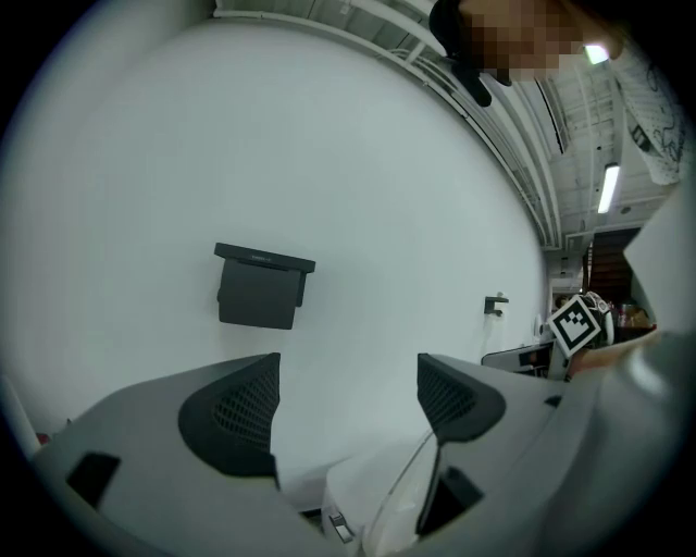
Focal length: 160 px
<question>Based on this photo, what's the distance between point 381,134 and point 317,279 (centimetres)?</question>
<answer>58.7 centimetres</answer>
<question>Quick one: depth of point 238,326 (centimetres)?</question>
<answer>31.2 centimetres</answer>
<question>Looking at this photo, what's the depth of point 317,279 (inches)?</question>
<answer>15.3 inches</answer>
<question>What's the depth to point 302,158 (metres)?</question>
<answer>0.376 metres</answer>
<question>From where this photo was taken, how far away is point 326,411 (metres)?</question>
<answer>0.381 metres</answer>
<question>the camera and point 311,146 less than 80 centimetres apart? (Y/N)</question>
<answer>Y</answer>
